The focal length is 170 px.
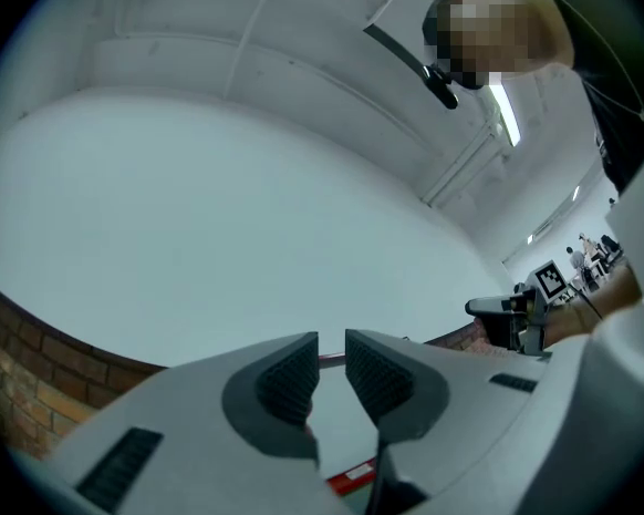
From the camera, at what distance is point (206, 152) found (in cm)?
48.6

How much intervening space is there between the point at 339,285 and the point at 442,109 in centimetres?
234.5

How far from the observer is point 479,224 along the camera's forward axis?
243.7 cm

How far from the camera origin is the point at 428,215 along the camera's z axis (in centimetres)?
146.4

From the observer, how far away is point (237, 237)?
374 mm

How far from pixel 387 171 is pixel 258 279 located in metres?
1.943

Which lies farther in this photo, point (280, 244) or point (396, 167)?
point (396, 167)

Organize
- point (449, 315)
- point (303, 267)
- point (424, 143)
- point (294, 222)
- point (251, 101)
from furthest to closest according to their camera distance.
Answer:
point (424, 143), point (251, 101), point (449, 315), point (294, 222), point (303, 267)

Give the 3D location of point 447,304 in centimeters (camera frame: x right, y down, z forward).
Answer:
(59.6, 23.1, 66.7)

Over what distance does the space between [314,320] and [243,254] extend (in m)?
0.215

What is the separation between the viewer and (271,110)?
107.5cm

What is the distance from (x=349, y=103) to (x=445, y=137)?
1.424 m

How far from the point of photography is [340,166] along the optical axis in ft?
3.270

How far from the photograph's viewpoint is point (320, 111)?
114.0cm

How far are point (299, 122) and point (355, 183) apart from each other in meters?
0.870

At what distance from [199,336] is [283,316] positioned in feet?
0.516

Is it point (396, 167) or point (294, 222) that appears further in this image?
point (396, 167)

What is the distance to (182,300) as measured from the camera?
0.248m

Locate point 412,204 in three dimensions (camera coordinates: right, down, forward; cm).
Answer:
(82.3, -48.3, 135.6)

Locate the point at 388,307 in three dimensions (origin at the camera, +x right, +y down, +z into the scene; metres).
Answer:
(0.200, 0.153, 0.473)

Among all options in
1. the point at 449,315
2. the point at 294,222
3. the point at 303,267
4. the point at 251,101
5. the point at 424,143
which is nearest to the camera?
the point at 303,267

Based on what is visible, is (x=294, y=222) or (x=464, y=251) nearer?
(x=294, y=222)

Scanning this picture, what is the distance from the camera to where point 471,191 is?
2071mm
